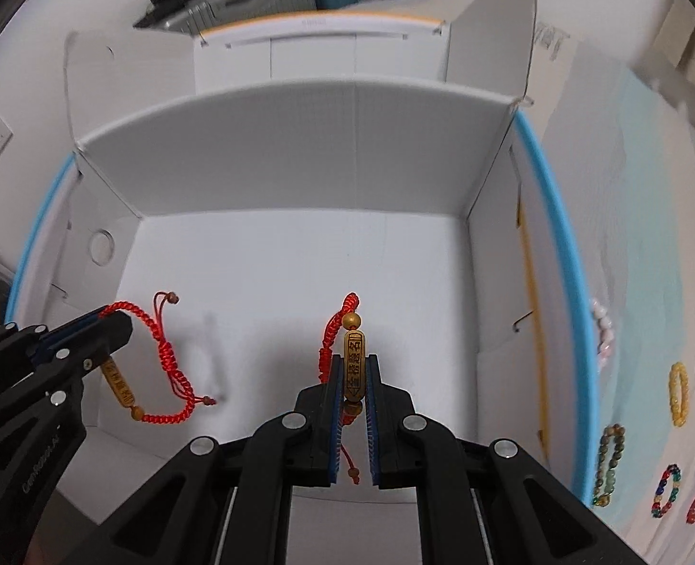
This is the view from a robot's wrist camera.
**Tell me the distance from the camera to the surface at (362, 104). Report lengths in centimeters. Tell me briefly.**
14.5 cm, roughly.

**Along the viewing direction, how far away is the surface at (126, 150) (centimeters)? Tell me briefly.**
Around 16.5 cm.

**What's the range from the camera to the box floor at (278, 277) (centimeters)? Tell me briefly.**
21.8 cm or so.

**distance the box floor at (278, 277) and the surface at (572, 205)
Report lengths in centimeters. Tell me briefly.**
Roughly 29.8 cm.

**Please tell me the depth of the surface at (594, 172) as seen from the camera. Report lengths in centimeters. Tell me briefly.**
Estimated at 25.8 cm.

